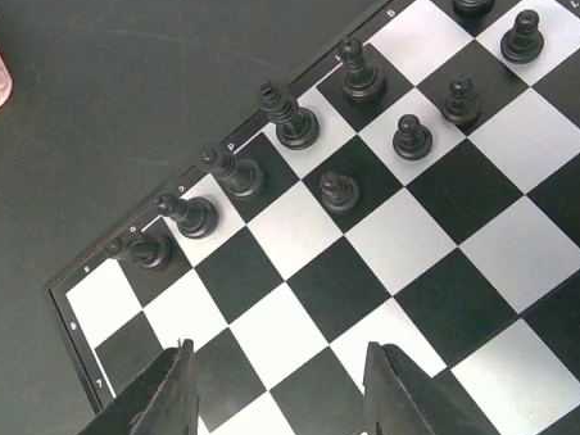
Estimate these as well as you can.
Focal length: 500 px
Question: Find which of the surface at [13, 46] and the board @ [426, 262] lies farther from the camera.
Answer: The surface at [13, 46].

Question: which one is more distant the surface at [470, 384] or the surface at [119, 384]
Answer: The surface at [119, 384].

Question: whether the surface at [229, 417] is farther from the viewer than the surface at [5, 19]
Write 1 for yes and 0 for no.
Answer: 0

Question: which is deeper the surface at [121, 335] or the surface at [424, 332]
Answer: The surface at [121, 335].

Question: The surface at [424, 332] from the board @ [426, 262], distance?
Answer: 2.7 cm.

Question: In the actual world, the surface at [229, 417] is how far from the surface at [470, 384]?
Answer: 9.5 cm.

